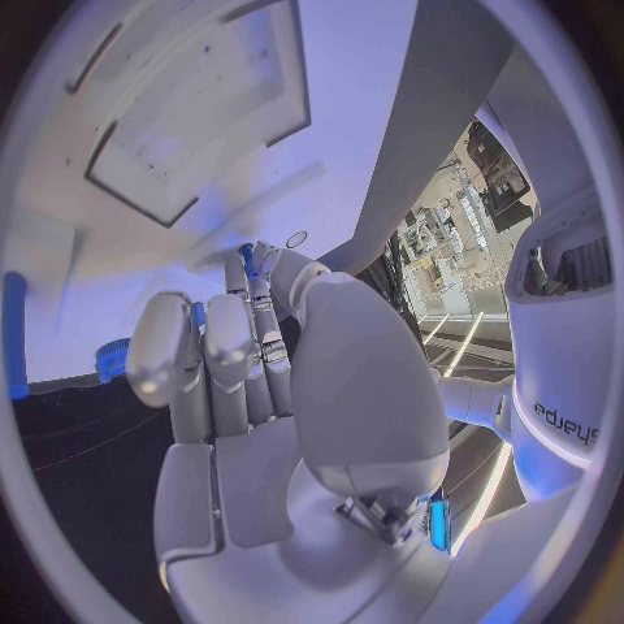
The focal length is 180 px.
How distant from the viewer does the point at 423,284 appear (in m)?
2.87

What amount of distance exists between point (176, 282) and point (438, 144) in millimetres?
274

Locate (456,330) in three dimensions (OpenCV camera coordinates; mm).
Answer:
(3496, 369, 3202)

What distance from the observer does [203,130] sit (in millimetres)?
37

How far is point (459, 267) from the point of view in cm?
240.3

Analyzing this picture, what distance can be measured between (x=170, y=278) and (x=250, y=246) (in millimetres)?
65

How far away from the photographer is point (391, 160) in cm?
12.5

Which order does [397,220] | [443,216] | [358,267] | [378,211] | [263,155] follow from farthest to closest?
[443,216] > [358,267] > [397,220] > [378,211] > [263,155]

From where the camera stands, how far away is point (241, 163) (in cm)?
6.8

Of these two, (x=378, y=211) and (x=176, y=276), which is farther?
(x=378, y=211)

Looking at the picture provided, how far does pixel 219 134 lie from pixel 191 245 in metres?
0.07

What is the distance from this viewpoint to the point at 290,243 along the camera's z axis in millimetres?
166

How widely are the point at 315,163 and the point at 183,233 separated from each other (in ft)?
0.28

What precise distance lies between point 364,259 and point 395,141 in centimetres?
37.7

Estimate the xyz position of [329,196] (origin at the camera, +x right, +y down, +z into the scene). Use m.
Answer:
(0.019, -0.076, 0.134)

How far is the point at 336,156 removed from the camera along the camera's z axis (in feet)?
0.32

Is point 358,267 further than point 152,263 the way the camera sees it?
Yes

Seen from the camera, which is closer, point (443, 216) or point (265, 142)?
point (265, 142)

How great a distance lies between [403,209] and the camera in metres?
0.26

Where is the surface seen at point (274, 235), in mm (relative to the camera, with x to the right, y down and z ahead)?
(-26, -50, 140)

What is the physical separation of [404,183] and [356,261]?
27.3 cm

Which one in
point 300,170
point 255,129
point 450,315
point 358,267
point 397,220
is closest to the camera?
point 255,129

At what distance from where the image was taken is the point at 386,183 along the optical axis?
159 mm
